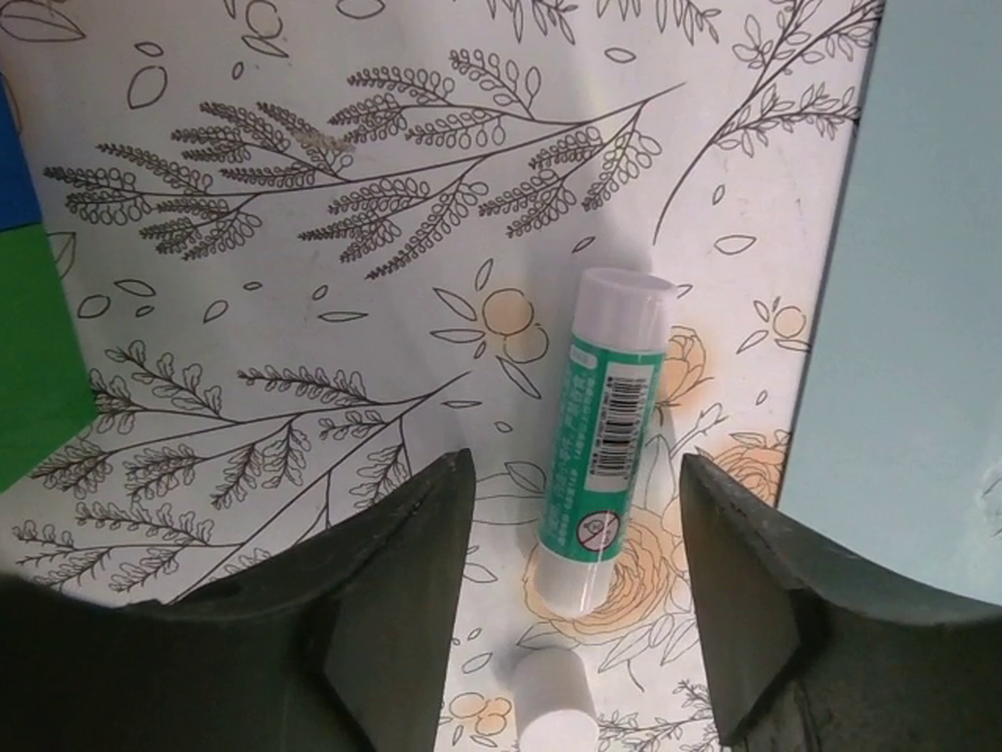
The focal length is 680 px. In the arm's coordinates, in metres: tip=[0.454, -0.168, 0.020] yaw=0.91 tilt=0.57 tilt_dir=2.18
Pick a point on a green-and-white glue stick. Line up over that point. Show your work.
Green-and-white glue stick: at (601, 423)
Going straight down, the gripper lands at: (569, 467)
Gap right in the image ≈ 0.004 m
Gap up in the image ≈ 0.016 m
Image right, in the arm's axes = (cos(yaw), sin(yaw)) = (cos(0.91), sin(0.91)) = (0.614, 0.790)
Image up, in the arm's axes = (-sin(yaw), cos(yaw)) = (-0.790, 0.614)
Move = gap right · image right + gap up · image up = 0.004 · (0.614, 0.790) + 0.016 · (-0.790, 0.614) = (-0.010, 0.013) m
Target = tip + move = (0.454, -0.168) + (-0.010, 0.013) = (0.444, -0.155) m
Length of the move = √((-0.010)² + 0.013²) = 0.016 m
Lined up before moving (within 0.02 m)? 0.016 < 0.02, so yes
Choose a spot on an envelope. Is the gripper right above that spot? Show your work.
Envelope: at (993, 282)
Going straight down, the gripper lands at: (569, 467)
Gap right in the image ≈ 0.104 m
Gap up in the image ≈ 0.038 m
Image right, in the arm's axes = (cos(yaw), sin(yaw)) = (cos(0.91), sin(0.91)) = (0.614, 0.790)
Image up, in the arm's axes = (-sin(yaw), cos(yaw)) = (-0.790, 0.614)
Move = gap right · image right + gap up · image up = 0.104 · (0.614, 0.790) + 0.038 · (-0.790, 0.614) = (0.034, 0.105) m
Target = tip + move = (0.454, -0.168) + (0.034, 0.105) = (0.488, -0.063) m
Length of the move = √(0.034² + 0.105²) = 0.110 m
Lined up (within 0.02 m)? 0.110 ≥ 0.02, so no
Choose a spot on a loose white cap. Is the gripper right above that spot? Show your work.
Loose white cap: at (551, 708)
Going straight down, the gripper lands at: (569, 467)
Gap right in the image ≈ -0.007 m
Gap up in the image ≈ -0.058 m
Image right, in the arm's axes = (cos(yaw), sin(yaw)) = (cos(0.91), sin(0.91)) = (0.614, 0.790)
Image up, in the arm's axes = (-sin(yaw), cos(yaw)) = (-0.790, 0.614)
Move = gap right · image right + gap up · image up = -0.007 · (0.614, 0.790) + (-0.058) · (-0.790, 0.614) = (0.042, -0.041) m
Target = tip + move = (0.454, -0.168) + (0.042, -0.041) = (0.496, -0.209) m
Length of the move = √(0.042² + (-0.041)²) = 0.059 m
Lined up (within 0.02 m)? 0.059 ≥ 0.02, so no
